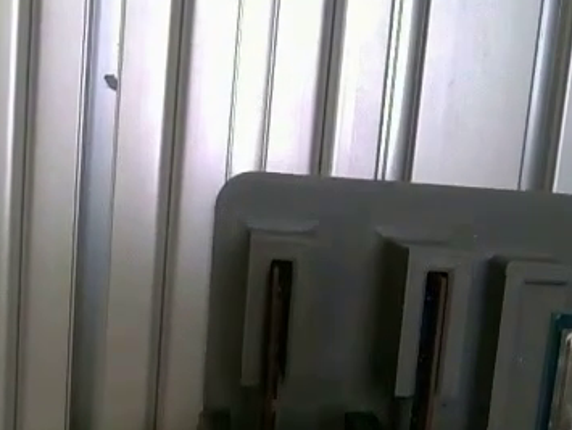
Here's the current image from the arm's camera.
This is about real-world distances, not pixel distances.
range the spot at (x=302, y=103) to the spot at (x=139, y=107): 4 cm
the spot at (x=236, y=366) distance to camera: 17 cm
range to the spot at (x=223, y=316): 17 cm
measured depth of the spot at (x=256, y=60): 17 cm
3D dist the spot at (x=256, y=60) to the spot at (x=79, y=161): 5 cm
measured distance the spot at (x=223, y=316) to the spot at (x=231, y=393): 2 cm
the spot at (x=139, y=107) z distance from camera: 17 cm
